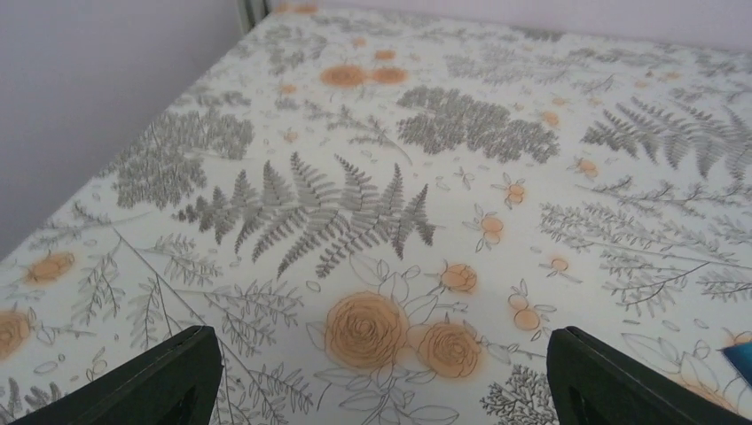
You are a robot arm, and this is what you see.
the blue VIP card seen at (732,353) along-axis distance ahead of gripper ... 6 cm
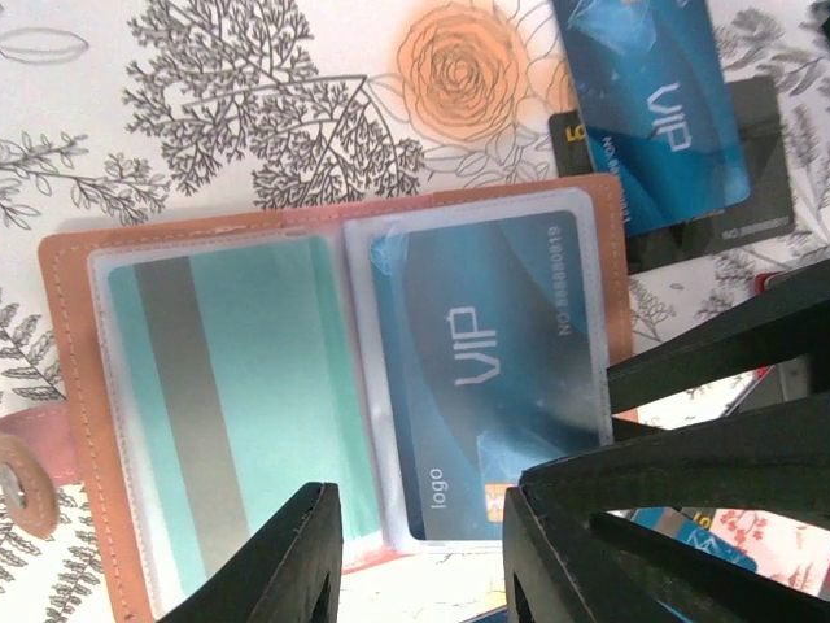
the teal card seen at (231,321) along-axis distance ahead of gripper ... 6 cm
